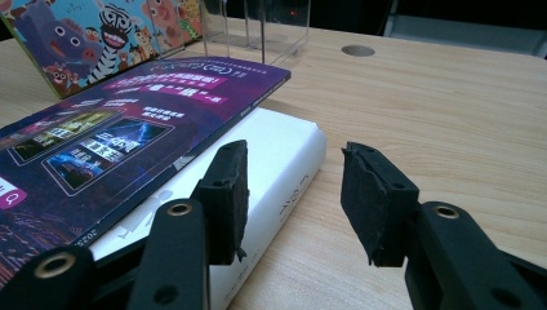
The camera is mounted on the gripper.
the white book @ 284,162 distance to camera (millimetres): 169
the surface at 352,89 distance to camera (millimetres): 325
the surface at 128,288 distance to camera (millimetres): 60
